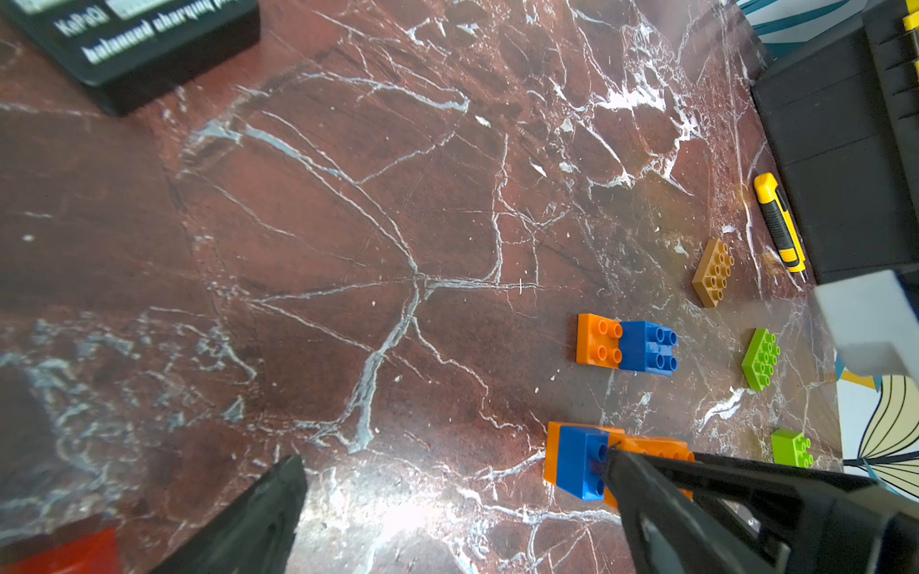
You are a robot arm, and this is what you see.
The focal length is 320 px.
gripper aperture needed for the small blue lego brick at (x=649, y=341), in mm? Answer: 36
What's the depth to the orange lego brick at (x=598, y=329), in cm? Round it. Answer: 21
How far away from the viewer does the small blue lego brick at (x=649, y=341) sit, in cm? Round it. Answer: 21
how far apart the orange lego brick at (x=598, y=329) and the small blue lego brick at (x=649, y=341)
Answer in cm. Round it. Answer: 4
